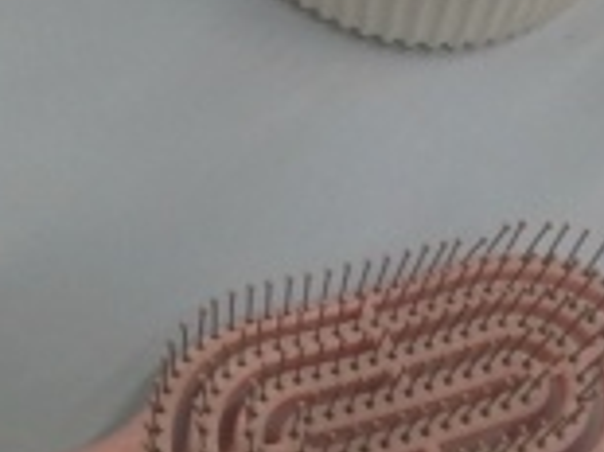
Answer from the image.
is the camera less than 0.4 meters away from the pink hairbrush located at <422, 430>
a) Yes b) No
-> a
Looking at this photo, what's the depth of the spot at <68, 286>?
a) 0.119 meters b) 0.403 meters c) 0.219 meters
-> c
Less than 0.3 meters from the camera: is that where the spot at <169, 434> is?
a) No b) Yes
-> b
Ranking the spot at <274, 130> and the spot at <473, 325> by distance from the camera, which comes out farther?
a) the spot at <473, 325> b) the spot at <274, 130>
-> b
